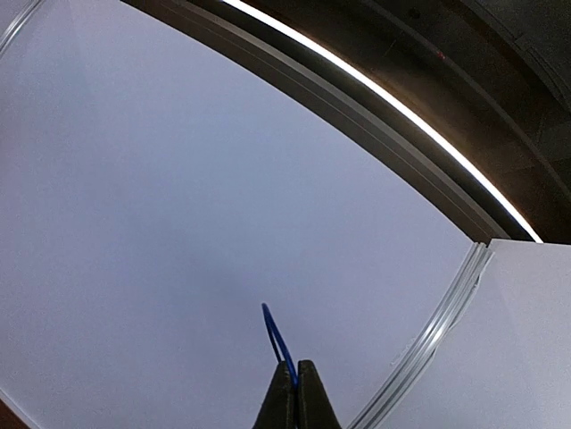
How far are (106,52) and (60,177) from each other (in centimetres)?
27.0

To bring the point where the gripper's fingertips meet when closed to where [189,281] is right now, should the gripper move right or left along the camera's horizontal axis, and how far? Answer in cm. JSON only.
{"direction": "left", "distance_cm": 17.2}

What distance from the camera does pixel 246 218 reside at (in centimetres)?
50.0

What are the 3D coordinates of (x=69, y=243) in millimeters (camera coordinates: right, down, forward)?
(-418, 58, 466)

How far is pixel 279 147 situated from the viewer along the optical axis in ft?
1.67

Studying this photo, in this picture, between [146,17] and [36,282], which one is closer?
[36,282]

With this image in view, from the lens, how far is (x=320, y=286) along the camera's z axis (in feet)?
1.67

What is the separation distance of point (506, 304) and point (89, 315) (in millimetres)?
750

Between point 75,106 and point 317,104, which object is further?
point 317,104

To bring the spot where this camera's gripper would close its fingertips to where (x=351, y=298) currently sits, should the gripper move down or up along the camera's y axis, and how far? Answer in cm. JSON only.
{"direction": "down", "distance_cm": 9.5}

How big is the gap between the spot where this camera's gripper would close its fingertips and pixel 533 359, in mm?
412

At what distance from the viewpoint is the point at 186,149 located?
0.49 meters

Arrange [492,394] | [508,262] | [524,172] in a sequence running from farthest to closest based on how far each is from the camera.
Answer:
[524,172] → [508,262] → [492,394]

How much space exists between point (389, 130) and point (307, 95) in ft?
2.47

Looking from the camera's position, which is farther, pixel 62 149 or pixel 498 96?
pixel 498 96

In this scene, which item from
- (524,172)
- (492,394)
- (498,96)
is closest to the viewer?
(492,394)

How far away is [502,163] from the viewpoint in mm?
2133

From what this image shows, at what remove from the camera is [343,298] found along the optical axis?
0.51m

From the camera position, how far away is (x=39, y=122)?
465 millimetres

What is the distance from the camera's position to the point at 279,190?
50.6 cm

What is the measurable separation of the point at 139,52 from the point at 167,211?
1.071 ft

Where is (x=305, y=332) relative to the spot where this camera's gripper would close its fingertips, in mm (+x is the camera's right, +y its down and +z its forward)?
(26, 156, 411)

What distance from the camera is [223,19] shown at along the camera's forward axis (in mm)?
2300

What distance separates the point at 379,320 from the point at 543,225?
2.81 m

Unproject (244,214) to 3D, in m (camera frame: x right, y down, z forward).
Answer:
(-0.075, 0.004, 0.500)

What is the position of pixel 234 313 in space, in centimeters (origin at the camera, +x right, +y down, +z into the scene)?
(-9.5, 17.2, 49.3)

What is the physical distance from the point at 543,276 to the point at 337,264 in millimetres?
359
